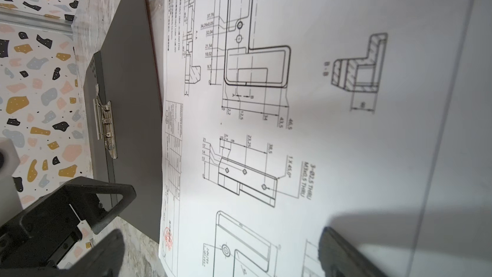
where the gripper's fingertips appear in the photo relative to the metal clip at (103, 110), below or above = below
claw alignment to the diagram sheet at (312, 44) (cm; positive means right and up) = +4, +8
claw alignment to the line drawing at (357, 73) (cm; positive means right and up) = +6, +7
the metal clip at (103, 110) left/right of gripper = left
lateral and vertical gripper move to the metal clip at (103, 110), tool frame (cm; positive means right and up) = -22, -6
